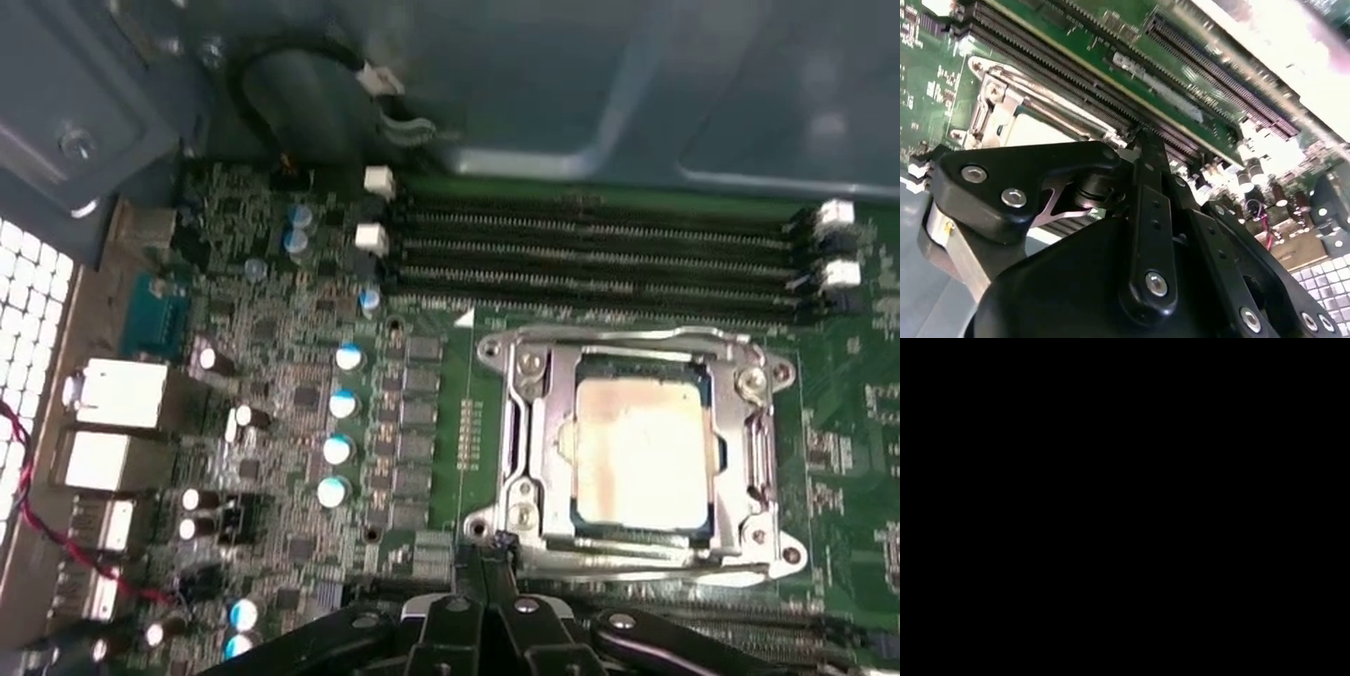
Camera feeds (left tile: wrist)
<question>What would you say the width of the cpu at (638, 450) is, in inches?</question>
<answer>1.9in.</answer>
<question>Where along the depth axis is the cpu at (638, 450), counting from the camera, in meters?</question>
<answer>0.167m.</answer>
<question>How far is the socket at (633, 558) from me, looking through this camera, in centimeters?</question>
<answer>16.5cm.</answer>
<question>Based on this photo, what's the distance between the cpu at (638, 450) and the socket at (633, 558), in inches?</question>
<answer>1.3in.</answer>
